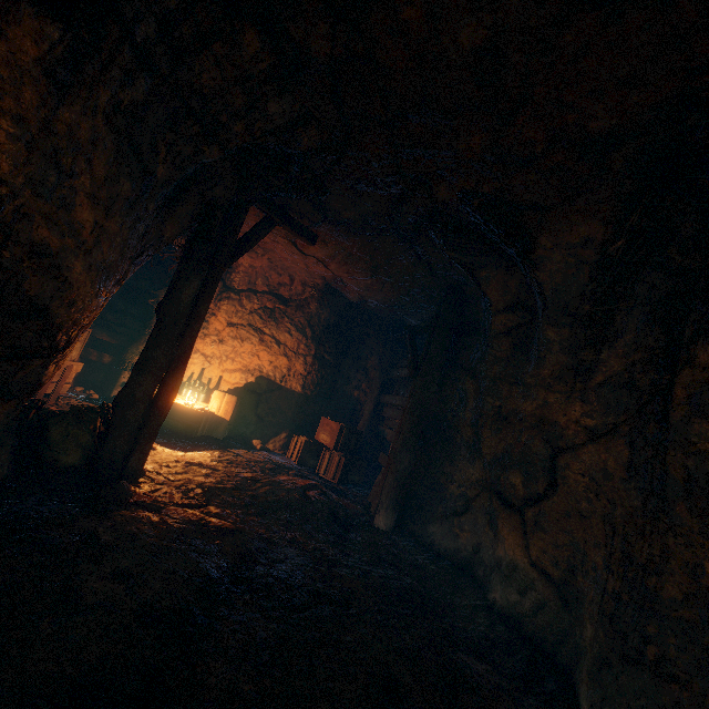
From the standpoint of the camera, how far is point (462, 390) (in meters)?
6.40

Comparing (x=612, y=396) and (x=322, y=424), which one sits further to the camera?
(x=322, y=424)

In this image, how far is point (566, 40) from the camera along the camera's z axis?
2.42 m

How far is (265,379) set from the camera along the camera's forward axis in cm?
957

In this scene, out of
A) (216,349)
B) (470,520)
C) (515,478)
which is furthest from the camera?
(216,349)

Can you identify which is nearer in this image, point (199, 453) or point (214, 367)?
point (199, 453)

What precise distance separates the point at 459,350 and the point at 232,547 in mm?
4910

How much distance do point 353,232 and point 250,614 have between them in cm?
523

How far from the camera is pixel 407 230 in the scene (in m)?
5.50

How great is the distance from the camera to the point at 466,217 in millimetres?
4535

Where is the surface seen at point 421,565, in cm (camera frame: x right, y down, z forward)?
(95, 301, 505)

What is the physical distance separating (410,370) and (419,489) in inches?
87.2

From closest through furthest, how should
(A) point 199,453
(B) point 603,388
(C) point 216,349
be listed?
(B) point 603,388 → (A) point 199,453 → (C) point 216,349

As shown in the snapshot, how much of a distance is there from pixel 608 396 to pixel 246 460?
19.5ft

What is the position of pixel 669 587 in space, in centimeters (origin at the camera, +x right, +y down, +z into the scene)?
(231, 171, 260)

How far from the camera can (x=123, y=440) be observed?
13.8ft

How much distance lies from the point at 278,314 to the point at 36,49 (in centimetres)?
755

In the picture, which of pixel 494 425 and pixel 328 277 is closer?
pixel 494 425

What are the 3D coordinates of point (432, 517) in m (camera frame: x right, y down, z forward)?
(1.33, 2.79, 6.05)

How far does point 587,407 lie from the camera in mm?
3721

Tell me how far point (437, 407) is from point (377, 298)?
315 centimetres

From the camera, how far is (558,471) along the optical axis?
12.6 feet

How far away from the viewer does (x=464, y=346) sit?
6578mm
